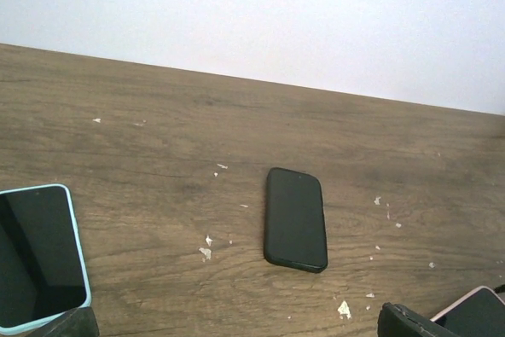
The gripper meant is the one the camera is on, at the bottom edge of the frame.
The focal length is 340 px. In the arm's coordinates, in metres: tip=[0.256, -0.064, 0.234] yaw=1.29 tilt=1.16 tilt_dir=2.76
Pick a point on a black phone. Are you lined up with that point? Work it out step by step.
Black phone: pixel (295, 235)
Spot straight below the gripper: below the image
Offset right in the image ≈ 0.121 m
Offset up in the image ≈ 0.196 m
Image right, in the arm's axes = (cos(yaw), sin(yaw)) = (cos(1.29), sin(1.29)) = (0.277, 0.961)
Image up, in the arm's axes = (-sin(yaw), cos(yaw)) = (-0.961, 0.277)
Move = offset right * image right + offset up * image up = 0.121 * (0.277, 0.961) + 0.196 * (-0.961, 0.277) = (-0.155, 0.171) m
Goal = tip + move = (0.256, -0.064) + (-0.155, 0.171) = (0.101, 0.107) m
Distance to move = sqrt((-0.155)^2 + 0.171^2) = 0.231 m
Lined up (within 0.02 m)? 0.231 >= 0.02, so no
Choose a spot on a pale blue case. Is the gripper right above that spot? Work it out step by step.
Pale blue case: pixel (75, 229)
Spot straight below the gripper: below the image
Offset right in the image ≈ -0.120 m
Offset up in the image ≈ 0.165 m
Image right, in the arm's axes = (cos(yaw), sin(yaw)) = (cos(1.29), sin(1.29)) = (0.277, 0.961)
Image up, in the arm's axes = (-sin(yaw), cos(yaw)) = (-0.961, 0.277)
Move = offset right * image right + offset up * image up = -0.120 * (0.277, 0.961) + 0.165 * (-0.961, 0.277) = (-0.192, -0.070) m
Goal = tip + move = (0.256, -0.064) + (-0.192, -0.070) = (0.064, -0.134) m
Distance to move = sqrt((-0.192)^2 + (-0.070)^2) = 0.204 m
Lined up (within 0.02 m)? 0.204 >= 0.02, so no
